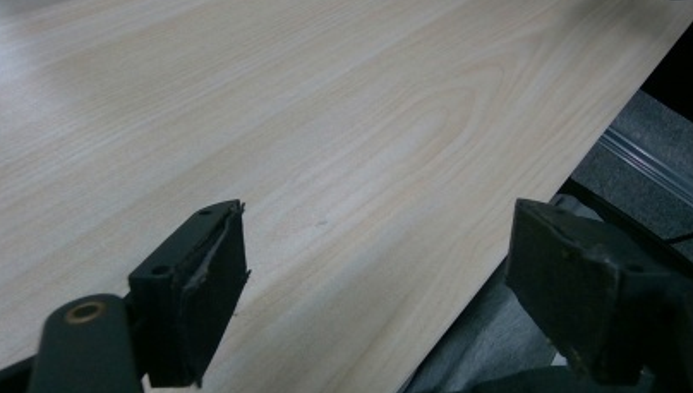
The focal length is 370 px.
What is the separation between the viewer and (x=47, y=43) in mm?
163

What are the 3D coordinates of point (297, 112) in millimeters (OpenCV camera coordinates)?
(-22, -38, 166)

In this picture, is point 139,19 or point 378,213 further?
point 139,19

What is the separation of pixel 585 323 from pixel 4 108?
0.201m

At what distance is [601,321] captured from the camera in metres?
0.065

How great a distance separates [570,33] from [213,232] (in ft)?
0.842

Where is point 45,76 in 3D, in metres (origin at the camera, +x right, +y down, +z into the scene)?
(-0.126, -0.050, 0.155)

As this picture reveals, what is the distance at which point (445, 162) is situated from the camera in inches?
6.56

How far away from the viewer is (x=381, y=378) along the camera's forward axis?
0.394 feet

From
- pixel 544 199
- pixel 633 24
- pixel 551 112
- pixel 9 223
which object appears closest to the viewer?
pixel 9 223

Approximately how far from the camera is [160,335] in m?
0.065

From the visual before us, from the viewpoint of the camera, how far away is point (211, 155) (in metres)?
0.149

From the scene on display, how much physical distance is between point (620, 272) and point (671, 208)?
0.909 m

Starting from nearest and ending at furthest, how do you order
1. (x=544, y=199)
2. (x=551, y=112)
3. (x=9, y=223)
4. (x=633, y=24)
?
(x=9, y=223), (x=544, y=199), (x=551, y=112), (x=633, y=24)

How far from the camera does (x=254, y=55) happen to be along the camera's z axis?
0.179 m

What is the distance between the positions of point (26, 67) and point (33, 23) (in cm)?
2.8

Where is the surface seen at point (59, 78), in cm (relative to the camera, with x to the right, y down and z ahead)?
(-12.0, -5.0, 15.5)

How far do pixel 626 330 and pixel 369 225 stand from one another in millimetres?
91

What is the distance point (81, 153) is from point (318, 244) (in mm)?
96

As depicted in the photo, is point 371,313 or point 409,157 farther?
point 409,157

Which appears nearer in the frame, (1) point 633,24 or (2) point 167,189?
(2) point 167,189

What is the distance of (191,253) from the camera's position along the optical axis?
2.79 inches

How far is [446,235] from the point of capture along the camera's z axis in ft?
0.489
